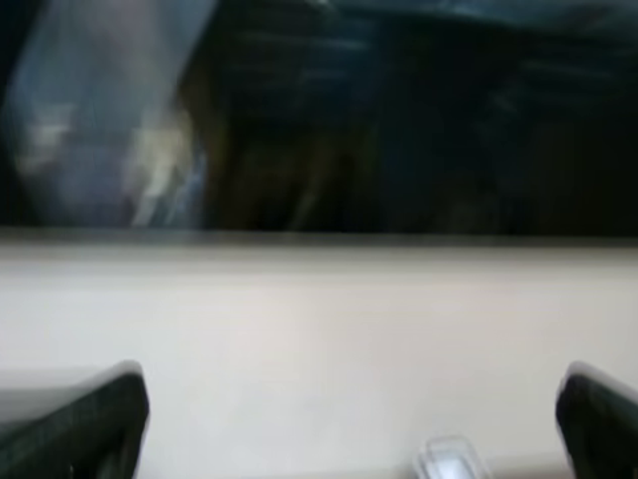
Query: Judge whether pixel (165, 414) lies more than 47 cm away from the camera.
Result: yes
